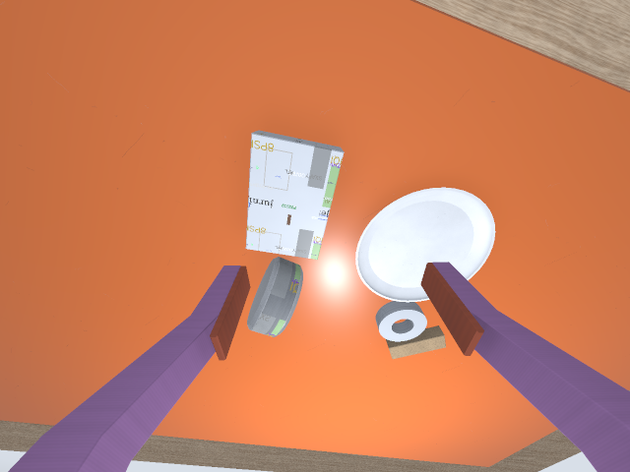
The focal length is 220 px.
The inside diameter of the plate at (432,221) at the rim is 15.7 centimetres.
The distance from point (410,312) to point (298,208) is 21.8 centimetres.
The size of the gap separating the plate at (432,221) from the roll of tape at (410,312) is 0.7 centimetres.
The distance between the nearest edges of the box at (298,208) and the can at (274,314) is 0.6 centimetres.
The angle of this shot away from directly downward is 30 degrees.
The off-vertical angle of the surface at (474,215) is 67 degrees.
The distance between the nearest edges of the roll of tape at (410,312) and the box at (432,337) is 1.0 centimetres.
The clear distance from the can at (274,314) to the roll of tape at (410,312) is 14.2 centimetres.
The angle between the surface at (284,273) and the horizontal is 78 degrees.
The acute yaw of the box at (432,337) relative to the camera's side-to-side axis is 21 degrees.
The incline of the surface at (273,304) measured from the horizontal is 32 degrees.
